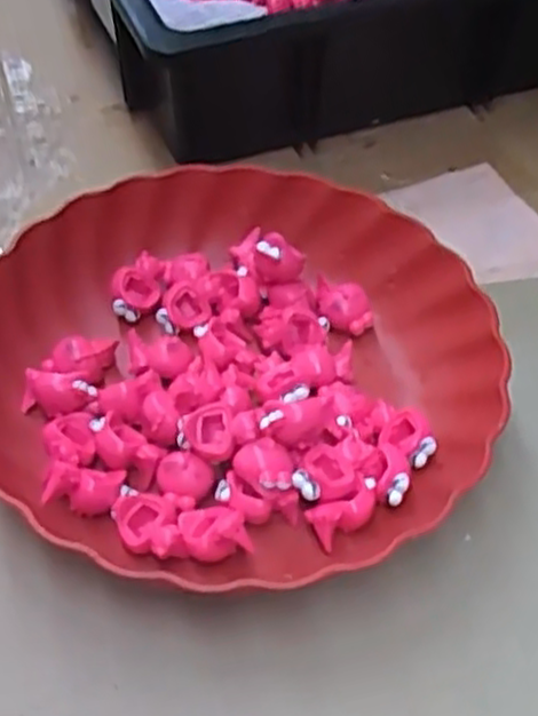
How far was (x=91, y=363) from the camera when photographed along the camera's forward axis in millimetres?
421

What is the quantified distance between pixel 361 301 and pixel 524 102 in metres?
0.260

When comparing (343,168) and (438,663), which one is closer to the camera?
(438,663)

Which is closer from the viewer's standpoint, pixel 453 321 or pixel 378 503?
pixel 378 503

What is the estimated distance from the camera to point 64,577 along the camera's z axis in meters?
0.361

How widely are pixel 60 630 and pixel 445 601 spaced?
0.166 meters

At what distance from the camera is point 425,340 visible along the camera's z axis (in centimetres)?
44.9

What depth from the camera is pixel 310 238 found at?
0.499 metres

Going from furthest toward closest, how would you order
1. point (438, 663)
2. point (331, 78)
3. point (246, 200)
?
1. point (331, 78)
2. point (246, 200)
3. point (438, 663)

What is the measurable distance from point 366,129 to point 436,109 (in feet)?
0.181

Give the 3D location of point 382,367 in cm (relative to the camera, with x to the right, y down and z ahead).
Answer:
(6.0, 0.6, 45.5)

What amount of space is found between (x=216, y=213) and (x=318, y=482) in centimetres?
19.3

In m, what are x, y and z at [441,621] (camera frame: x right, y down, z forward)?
(0.074, 0.113, 0.359)

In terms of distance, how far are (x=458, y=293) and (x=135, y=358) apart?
16.3 centimetres

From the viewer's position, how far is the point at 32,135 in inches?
22.79

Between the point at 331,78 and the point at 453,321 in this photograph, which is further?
the point at 331,78

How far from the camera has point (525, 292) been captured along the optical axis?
0.500m

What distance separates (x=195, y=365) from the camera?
0.426m

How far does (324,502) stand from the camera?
0.366 metres

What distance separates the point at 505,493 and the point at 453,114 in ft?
1.014

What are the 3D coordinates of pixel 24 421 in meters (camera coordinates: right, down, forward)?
(-0.117, 0.031, 0.410)

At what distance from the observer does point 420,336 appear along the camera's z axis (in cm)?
45.2

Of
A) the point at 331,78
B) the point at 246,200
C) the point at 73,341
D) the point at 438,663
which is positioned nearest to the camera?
the point at 438,663
